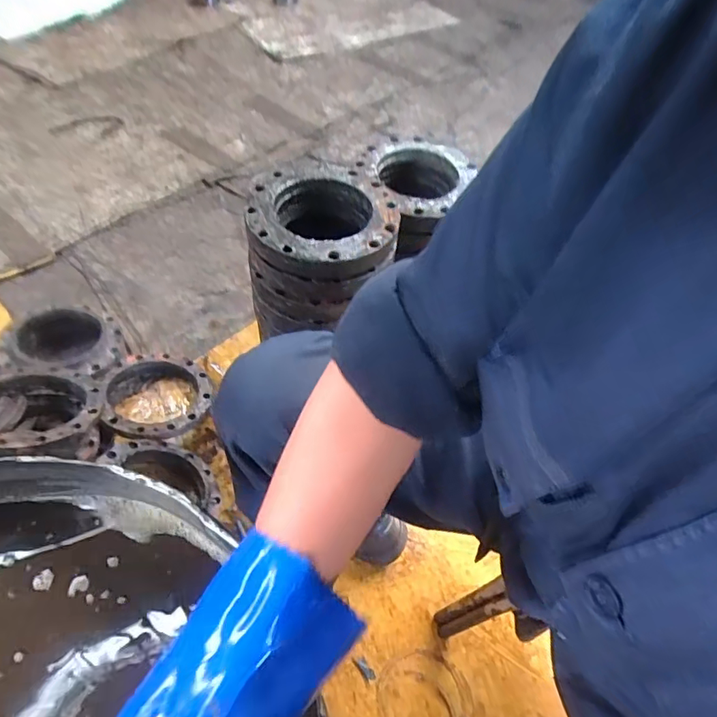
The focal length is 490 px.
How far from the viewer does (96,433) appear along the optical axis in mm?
809

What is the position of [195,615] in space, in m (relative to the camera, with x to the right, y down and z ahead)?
(-0.094, 0.149, 0.282)

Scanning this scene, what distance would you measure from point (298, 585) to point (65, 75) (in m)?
2.781

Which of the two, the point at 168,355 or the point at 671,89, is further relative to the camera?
the point at 168,355

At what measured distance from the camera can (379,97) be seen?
5.005ft

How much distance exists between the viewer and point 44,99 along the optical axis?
2086 mm

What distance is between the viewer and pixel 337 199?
2.342ft

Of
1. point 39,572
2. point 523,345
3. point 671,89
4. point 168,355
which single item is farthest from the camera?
point 168,355

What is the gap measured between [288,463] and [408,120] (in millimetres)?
1475

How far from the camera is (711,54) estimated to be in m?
0.153

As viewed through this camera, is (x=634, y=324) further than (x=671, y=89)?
Yes

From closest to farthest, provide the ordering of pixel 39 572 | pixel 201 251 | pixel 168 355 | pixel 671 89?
pixel 671 89 → pixel 39 572 → pixel 168 355 → pixel 201 251

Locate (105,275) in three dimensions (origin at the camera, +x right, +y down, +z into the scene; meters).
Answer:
(-0.610, -0.201, 1.177)

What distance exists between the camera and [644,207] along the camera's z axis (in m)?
0.174

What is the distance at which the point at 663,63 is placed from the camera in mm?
164

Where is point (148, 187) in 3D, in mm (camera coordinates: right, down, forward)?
(-618, -504, 1441)

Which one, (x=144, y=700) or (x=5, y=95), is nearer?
(x=144, y=700)

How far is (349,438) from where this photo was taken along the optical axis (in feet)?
0.902

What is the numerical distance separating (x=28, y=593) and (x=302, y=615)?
310 millimetres

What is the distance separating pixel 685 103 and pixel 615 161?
2.5cm

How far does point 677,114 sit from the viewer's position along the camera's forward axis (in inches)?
6.36

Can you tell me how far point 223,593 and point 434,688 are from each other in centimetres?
54.3

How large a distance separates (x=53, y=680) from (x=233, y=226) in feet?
3.425
